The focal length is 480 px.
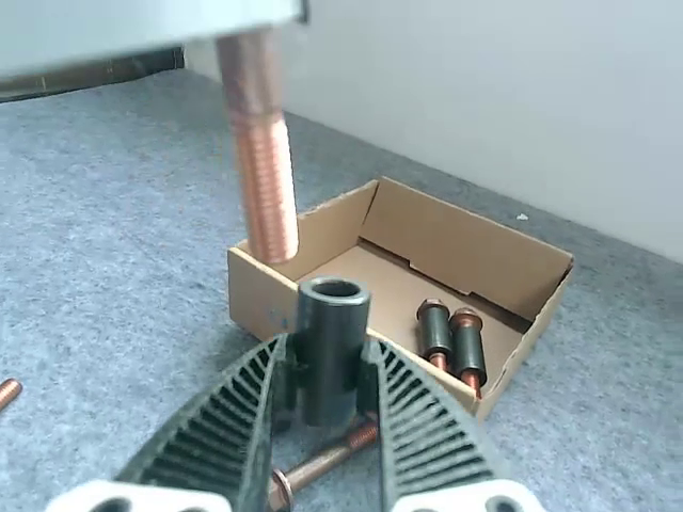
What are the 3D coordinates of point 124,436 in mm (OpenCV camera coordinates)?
(-110, 87, 233)

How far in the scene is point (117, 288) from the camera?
0.319 meters

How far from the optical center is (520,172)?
1.534ft

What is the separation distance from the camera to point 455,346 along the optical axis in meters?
0.279

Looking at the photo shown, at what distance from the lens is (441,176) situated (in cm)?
50.6

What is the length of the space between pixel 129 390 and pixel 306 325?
0.185m

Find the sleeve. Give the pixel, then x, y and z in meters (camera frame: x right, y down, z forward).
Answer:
[333, 314], at (-0.005, 0.013, 0.110)

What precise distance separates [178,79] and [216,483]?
72.3 centimetres

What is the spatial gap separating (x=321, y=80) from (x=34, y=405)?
45.2 cm

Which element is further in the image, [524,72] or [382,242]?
[524,72]

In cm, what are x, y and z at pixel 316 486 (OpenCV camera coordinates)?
(-1.7, 10.5, 22.1)

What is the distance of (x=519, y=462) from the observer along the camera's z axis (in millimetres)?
241

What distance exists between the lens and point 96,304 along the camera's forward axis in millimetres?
306

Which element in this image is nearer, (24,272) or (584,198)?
(24,272)

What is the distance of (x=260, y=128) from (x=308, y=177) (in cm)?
40.3

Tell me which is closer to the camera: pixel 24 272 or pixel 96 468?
pixel 96 468

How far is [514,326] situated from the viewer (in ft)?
1.054

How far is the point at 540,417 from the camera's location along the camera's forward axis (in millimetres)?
264
